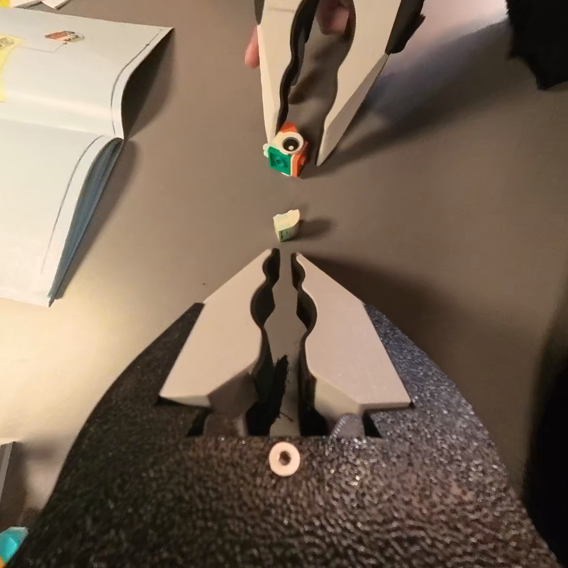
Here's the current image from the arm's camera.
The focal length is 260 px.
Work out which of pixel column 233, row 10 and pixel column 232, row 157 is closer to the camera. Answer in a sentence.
Pixel column 232, row 157 is closer to the camera.
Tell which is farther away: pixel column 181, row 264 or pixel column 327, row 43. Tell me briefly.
Looks like pixel column 327, row 43.
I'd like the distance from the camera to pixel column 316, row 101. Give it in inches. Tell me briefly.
Maybe 7.6 inches.
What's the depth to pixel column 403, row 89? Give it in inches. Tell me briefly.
Close to 7.7 inches.
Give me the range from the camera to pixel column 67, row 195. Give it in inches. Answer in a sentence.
Pixel column 67, row 195 sits about 6.4 inches away.
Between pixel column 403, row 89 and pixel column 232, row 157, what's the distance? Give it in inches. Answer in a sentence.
It's about 5.6 inches.
